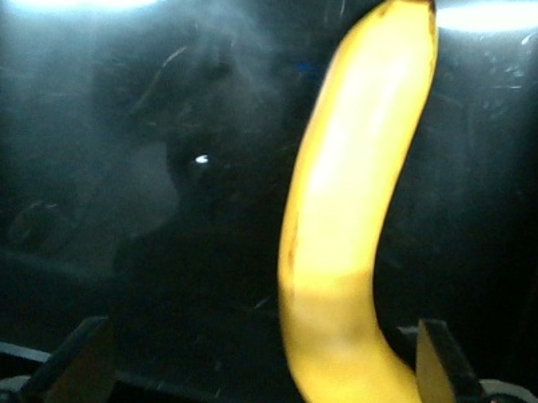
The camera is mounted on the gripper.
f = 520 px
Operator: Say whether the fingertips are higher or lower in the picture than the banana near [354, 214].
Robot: Lower.
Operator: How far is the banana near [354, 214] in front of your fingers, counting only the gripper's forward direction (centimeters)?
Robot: 1.8cm.
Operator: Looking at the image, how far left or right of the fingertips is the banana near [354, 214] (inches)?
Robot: Right: 1.2in.
